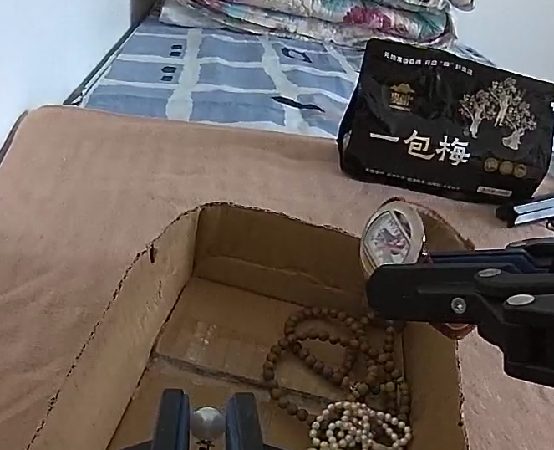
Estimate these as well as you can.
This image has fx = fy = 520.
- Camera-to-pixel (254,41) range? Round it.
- 104 cm
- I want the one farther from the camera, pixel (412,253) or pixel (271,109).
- Pixel (271,109)
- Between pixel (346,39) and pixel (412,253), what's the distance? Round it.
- 106 cm
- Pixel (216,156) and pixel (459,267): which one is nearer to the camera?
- Pixel (459,267)
